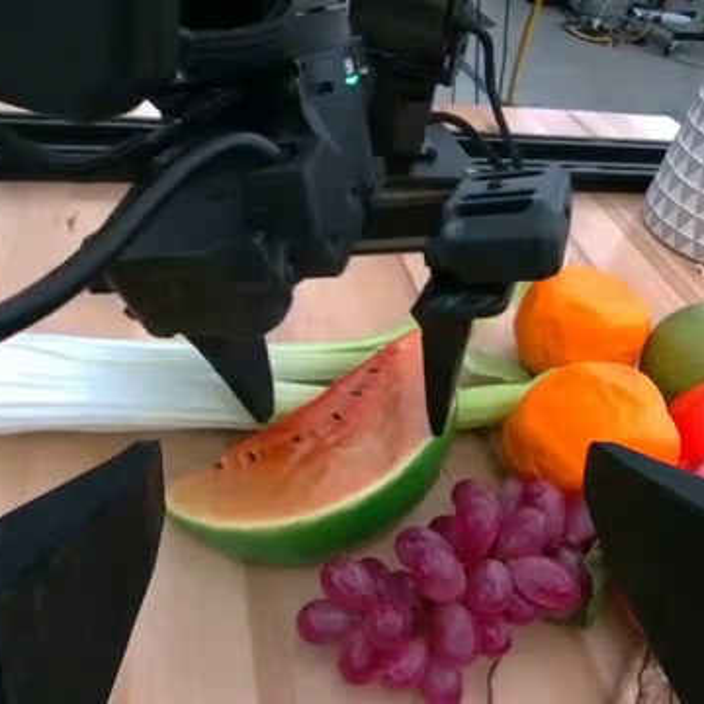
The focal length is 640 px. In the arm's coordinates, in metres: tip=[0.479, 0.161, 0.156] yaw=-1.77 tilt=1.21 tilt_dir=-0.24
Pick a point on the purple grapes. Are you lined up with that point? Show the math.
Purple grapes: at (458, 568)
Spot straight below the gripper: below the image
Offset right in the image ≈ 0.049 m
Offset up in the image ≈ 0.050 m
Image right, in the arm's axes = (cos(yaw), sin(yaw)) = (cos(-1.77), sin(-1.77)) = (-0.198, -0.980)
Image up, in the arm's axes = (-sin(yaw), cos(yaw)) = (0.980, -0.198)
Move = offset right · image right + offset up · image up = 0.049 · (-0.198, -0.980) + 0.050 · (0.980, -0.198) = (0.039, -0.058) m
Goal = tip + move = (0.479, 0.161) + (0.039, -0.058) = (0.518, 0.103) m
Length of the move = √(0.039² + (-0.058)²) = 0.070 m
Lined up (within 0.02 m)? 0.070 ≥ 0.02, so no
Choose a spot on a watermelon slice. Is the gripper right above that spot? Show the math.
Watermelon slice: at (313, 470)
Spot straight below the gripper: below the image
Offset right in the image ≈ -0.002 m
Offset up in the image ≈ 0.096 m
Image right, in the arm's axes = (cos(yaw), sin(yaw)) = (cos(-1.77), sin(-1.77)) = (-0.198, -0.980)
Image up, in the arm's axes = (-sin(yaw), cos(yaw)) = (0.980, -0.198)
Move = offset right · image right + offset up · image up = -0.002 · (-0.198, -0.980) + 0.096 · (0.980, -0.198) = (0.094, -0.017) m
Goal = tip + move = (0.479, 0.161) + (0.094, -0.017) = (0.573, 0.144) m
Length of the move = √(0.094² + (-0.017)²) = 0.096 m
Lined up (within 0.02 m)? 0.096 ≥ 0.02, so no
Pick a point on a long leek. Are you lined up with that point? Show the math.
Long leek: at (96, 382)
Spot straight below the gripper: below the image
Offset right in the image ≈ -0.100 m
Offset up in the image ≈ 0.138 m
Image right, in the arm's axes = (cos(yaw), sin(yaw)) = (cos(-1.77), sin(-1.77)) = (-0.198, -0.980)
Image up, in the arm's axes = (-sin(yaw), cos(yaw)) = (0.980, -0.198)
Move = offset right · image right + offset up · image up = -0.100 · (-0.198, -0.980) + 0.138 · (0.980, -0.198) = (0.155, 0.071) m
Goal = tip + move = (0.479, 0.161) + (0.155, 0.071) = (0.634, 0.232) m
Length of the move = √(0.155² + 0.071²) = 0.170 m
Lined up (within 0.02 m)? 0.170 ≥ 0.02, so no
